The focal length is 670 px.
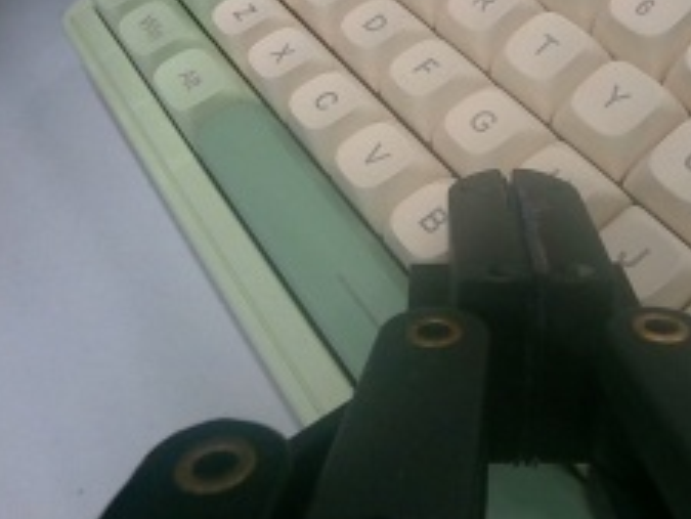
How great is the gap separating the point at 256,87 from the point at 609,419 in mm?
107

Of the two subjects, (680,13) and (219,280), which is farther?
(219,280)

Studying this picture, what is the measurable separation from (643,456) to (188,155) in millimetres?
116

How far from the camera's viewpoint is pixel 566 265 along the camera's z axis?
0.075m

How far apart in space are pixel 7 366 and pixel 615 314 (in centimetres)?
14.9

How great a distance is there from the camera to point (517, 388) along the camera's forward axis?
0.076 meters

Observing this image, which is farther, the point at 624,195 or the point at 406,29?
the point at 406,29

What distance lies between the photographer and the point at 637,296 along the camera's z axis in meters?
0.088

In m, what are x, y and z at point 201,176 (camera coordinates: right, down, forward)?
(-0.029, -0.017, 0.145)

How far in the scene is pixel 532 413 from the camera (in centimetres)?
7.7

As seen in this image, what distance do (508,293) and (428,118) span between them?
0.059 m

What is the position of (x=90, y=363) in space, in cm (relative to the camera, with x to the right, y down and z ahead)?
(-5.7, 2.3, 16.4)

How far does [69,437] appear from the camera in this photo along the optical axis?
0.516 feet

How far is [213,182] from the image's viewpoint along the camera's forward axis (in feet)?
0.472

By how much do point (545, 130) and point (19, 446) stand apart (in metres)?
0.131

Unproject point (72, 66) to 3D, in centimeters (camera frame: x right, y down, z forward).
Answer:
(-8.2, -5.9, 21.8)

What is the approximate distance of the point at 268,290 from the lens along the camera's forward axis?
0.416 ft

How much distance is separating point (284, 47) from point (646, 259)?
0.089 m

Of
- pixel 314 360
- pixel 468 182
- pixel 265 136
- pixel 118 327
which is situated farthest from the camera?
pixel 118 327

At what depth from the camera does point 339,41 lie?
5.66 inches

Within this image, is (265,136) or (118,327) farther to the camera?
(118,327)

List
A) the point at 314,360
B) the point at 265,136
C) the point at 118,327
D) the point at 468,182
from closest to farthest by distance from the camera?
the point at 468,182, the point at 314,360, the point at 265,136, the point at 118,327

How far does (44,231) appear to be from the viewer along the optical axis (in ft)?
0.620
